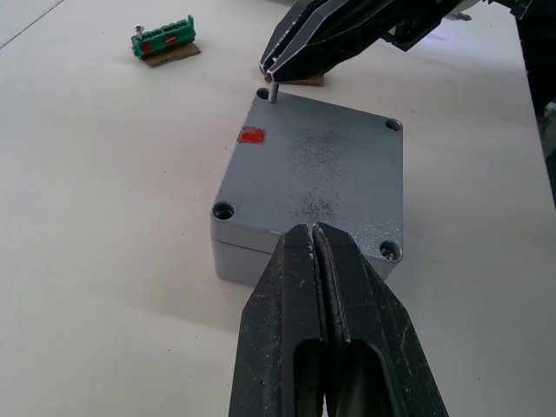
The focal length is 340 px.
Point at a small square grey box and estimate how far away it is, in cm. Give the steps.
Position in the image: (314, 161)
Edges: (220, 187), (402, 189)
Size in pixels = √((402 − 220)² + (189 − 187)²) = 182 px
Real size ≈ 6.9 cm
Distance = focal length × real size / size in pixels = 340 × 6.9 / 182 = 12.9 cm
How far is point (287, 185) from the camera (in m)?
0.130
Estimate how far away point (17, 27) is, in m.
0.228
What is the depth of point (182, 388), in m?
0.121
